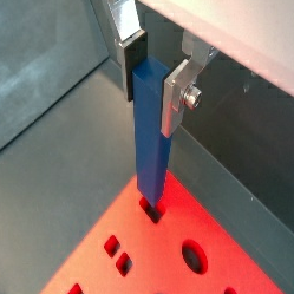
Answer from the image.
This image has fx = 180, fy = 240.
Q1. How far is the bar near (x=148, y=125) from me, looking through this camera in cm? Use a full sentence.
A1. The bar near (x=148, y=125) lies at roughly 15.5 centimetres from the camera.

Q2. Tell me the distance from the viewpoint to the spot at pixel (x=116, y=194). I need it in cm. Use a full sentence.
A2. The spot at pixel (x=116, y=194) sits 33.2 centimetres from the camera.

Q3. Say the depth of the spot at pixel (x=111, y=77). I need it in cm. Use a full sentence.
A3. From the viewpoint of this photo, the spot at pixel (x=111, y=77) is 44.8 centimetres away.

Q4. What's the range from the camera to the spot at pixel (x=244, y=267) in cm? Use a full sentence.
A4. The picture puts the spot at pixel (x=244, y=267) at a depth of 23.6 centimetres.

Q5. From where this photo was taken, how far away is the spot at pixel (x=145, y=226) in cm? Use a full sentence.
A5. The camera is separated from the spot at pixel (x=145, y=226) by 26.1 centimetres.

